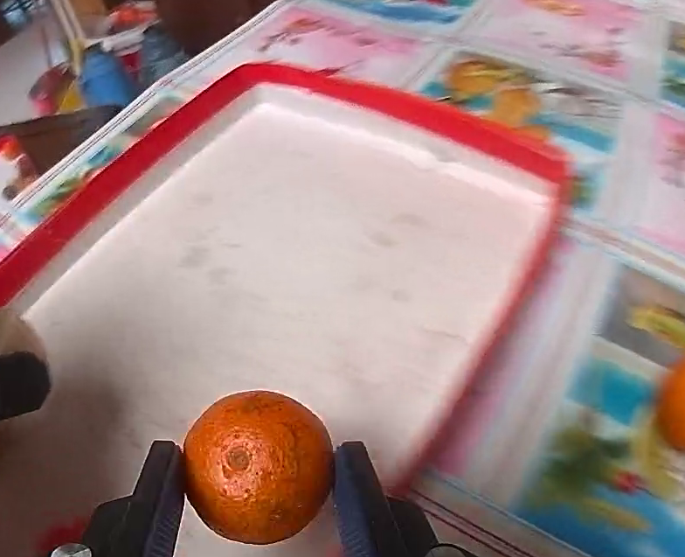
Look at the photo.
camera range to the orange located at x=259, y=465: 0.107 m.
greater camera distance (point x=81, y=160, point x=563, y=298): Point x=81, y=160.
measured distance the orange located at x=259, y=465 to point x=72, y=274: 0.185 m.
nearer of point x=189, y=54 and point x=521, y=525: Point x=521, y=525.
